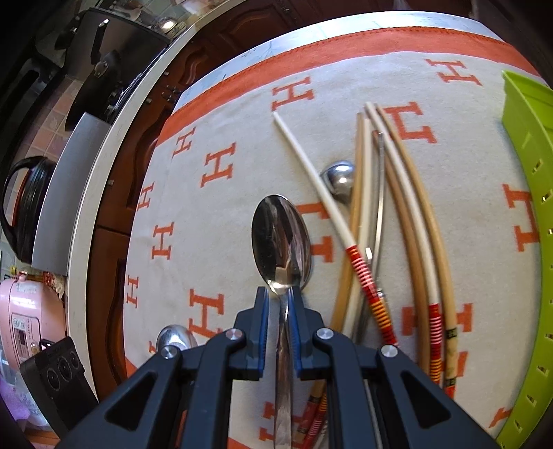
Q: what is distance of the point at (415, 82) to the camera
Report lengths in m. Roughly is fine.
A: 0.11 metres.
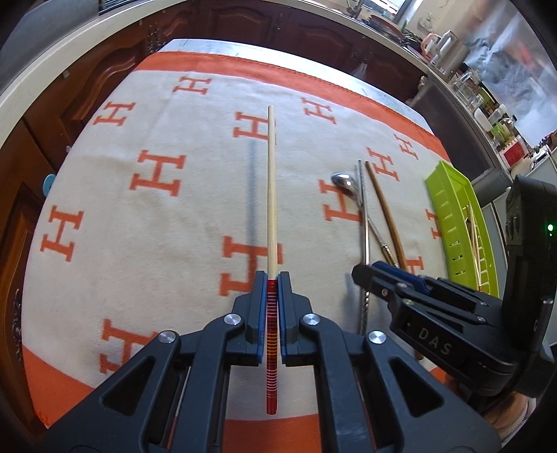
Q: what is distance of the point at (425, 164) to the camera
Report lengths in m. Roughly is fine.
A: 0.30 metres.
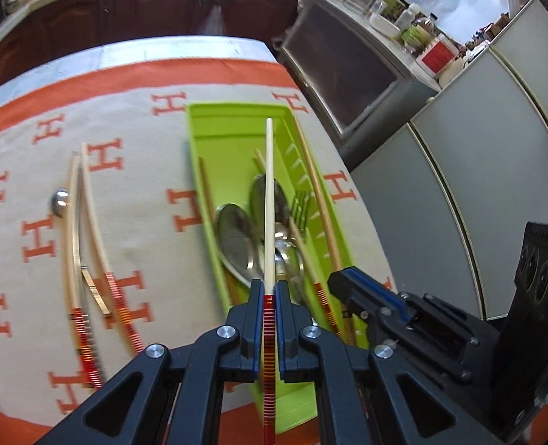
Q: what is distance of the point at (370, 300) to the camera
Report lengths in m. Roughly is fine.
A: 0.13 metres.
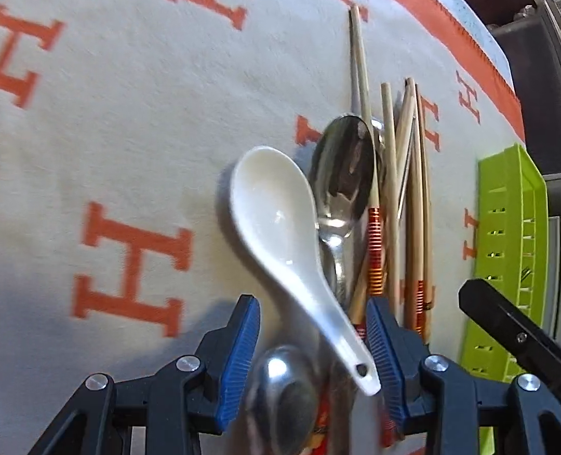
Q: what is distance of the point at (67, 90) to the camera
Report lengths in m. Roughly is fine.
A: 0.10 metres.
